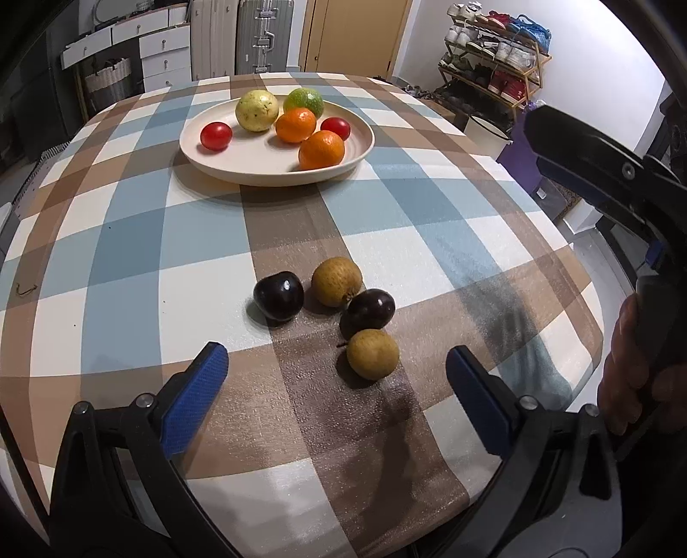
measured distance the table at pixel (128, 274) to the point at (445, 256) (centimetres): 27.1
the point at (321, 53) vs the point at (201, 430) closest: point at (201, 430)
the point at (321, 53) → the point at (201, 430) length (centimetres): 313.7
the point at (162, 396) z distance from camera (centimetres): 6.9
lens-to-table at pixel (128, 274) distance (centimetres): 16.0
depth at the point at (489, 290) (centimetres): 21.4
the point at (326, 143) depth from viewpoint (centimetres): 22.5
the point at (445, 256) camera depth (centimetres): 22.8
